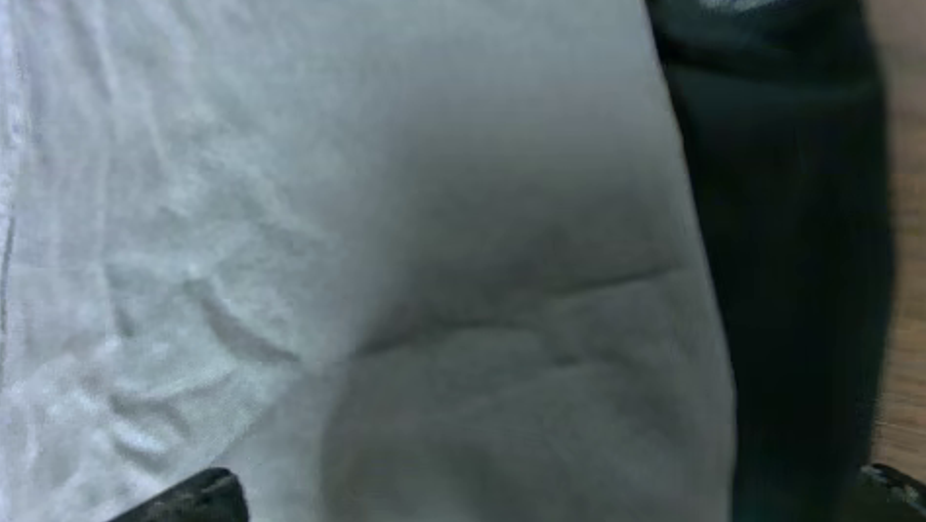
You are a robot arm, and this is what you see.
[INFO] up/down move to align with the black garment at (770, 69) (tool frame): Up: 48 mm.
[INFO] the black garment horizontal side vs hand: Right.
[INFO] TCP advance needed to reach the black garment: 102 mm.
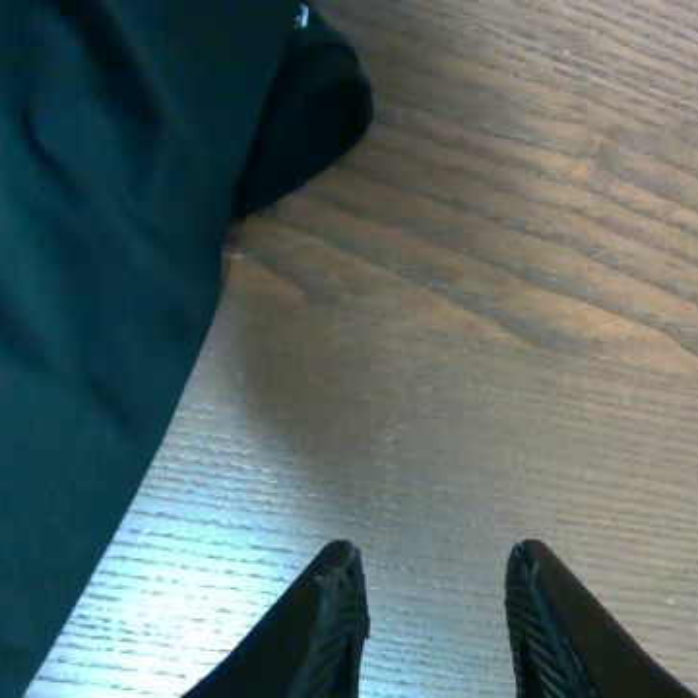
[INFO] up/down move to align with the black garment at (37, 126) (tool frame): Up: 53 mm.
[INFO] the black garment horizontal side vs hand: Left.
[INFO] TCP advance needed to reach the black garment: 98 mm.
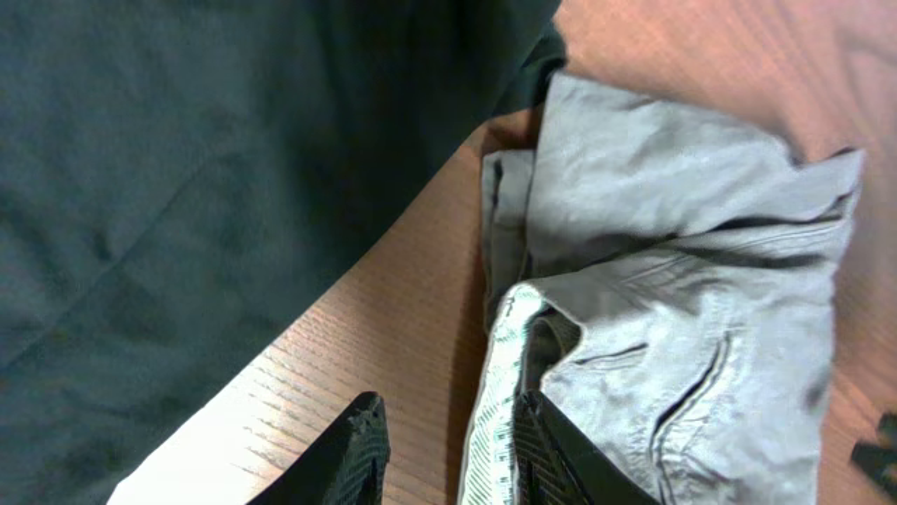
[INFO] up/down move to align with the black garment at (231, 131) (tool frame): Up: 36 mm.
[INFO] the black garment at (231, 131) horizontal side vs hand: Left.
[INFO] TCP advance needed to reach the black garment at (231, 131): 116 mm.
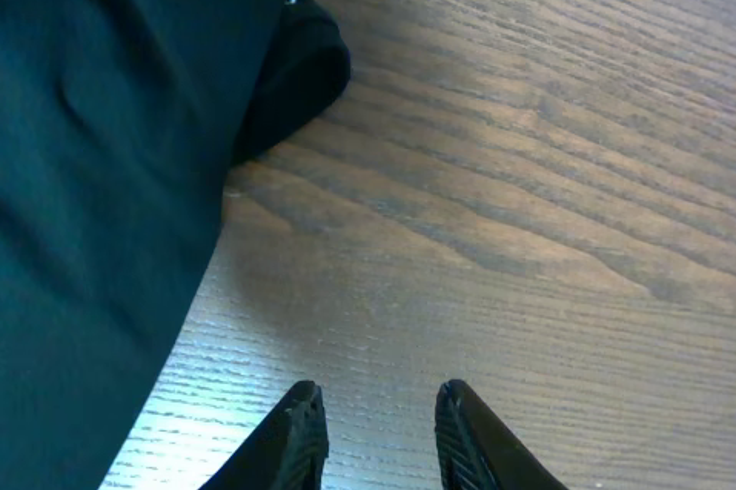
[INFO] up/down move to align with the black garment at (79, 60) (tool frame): Up: 52 mm.
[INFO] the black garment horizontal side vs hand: Left.
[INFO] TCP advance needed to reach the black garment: 87 mm.
